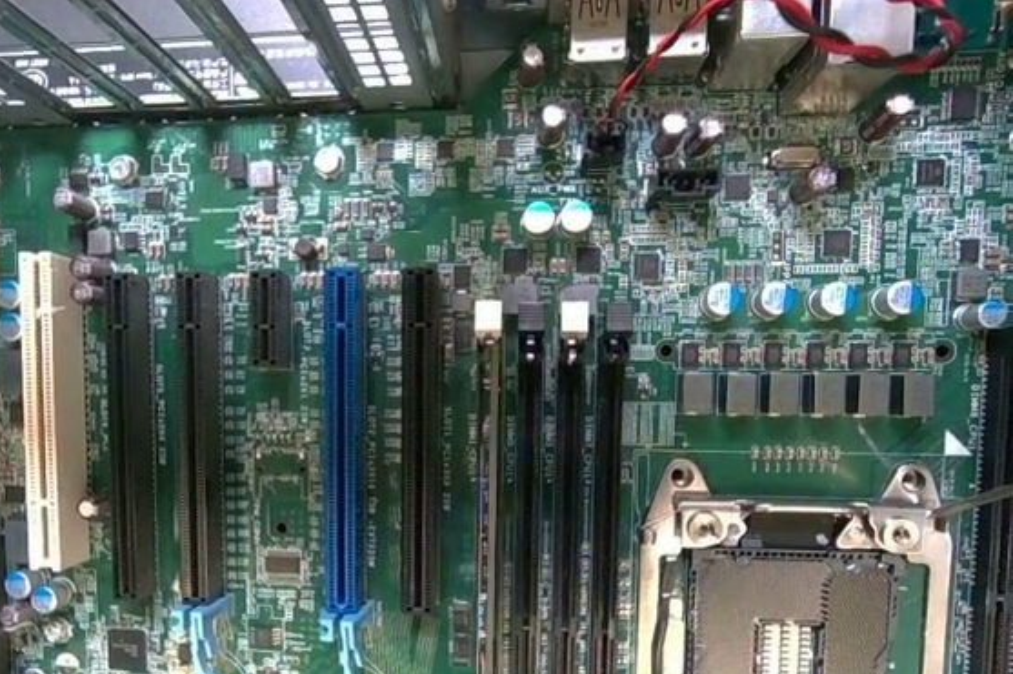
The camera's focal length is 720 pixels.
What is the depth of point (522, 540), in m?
0.191
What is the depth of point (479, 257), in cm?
18.9
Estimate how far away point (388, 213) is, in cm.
19.1
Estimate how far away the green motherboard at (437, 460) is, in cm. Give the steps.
True size: about 23.8 cm
Opposite edges: (88, 460), (977, 460)
Size in the image = 977 - 88 = 889 px
Distance = focal length * true size / size in the image = 720 * 23.8 / 889 = 19.3 cm
